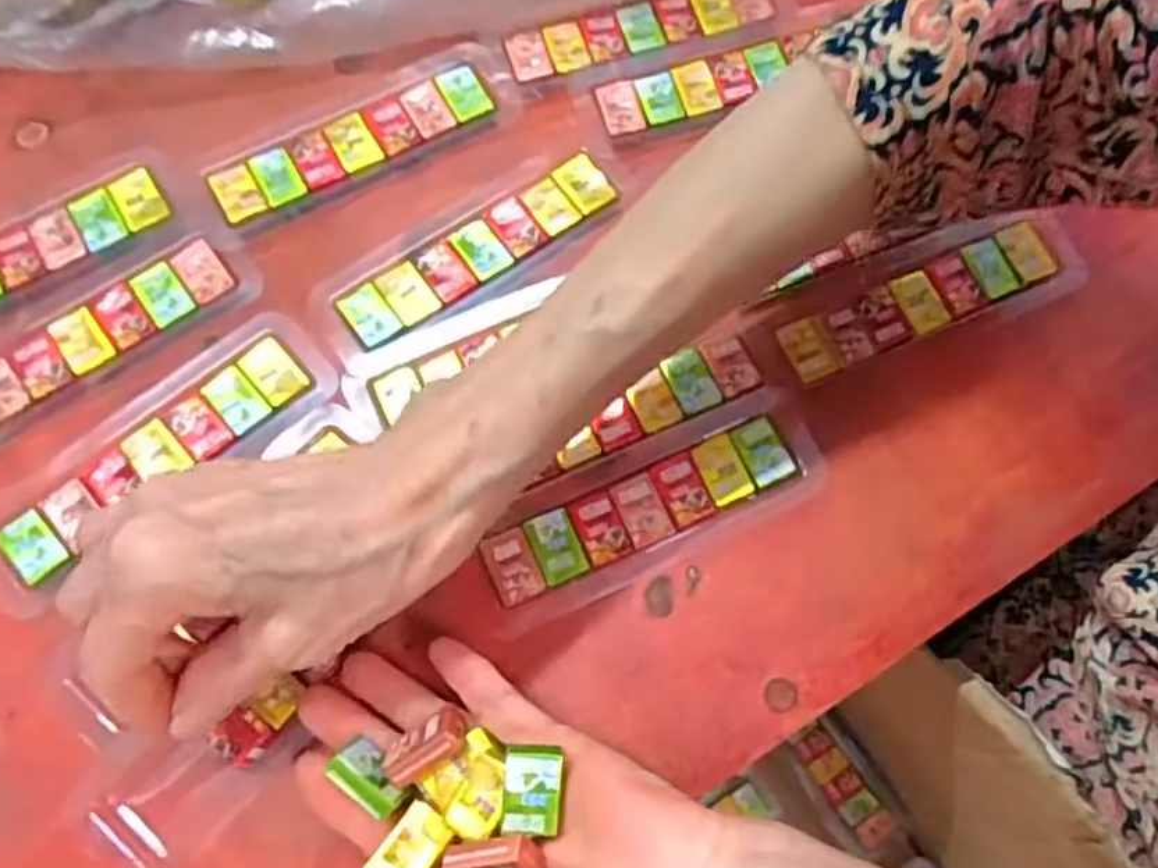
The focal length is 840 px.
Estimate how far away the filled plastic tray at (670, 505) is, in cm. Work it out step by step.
Edge pixels: (493, 591), (814, 443)
Real span ~ 13.2 cm
Span in the image = sqrt((814 - 493)**2 + (591 - 443)**2) = 353 px
Distance from the camera = focal length * real span / span in the image = 840 * 13.2 / 353 = 31.4 cm
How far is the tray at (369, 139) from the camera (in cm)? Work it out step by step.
Edge pixels: (214, 201), (489, 72)
Real span ~ 12.7 cm
Span in the image = sqrt((489 - 214)**2 + (201 - 72)**2) = 304 px
Distance from the camera = focal length * real span / span in the image = 840 * 12.7 / 304 = 35.1 cm
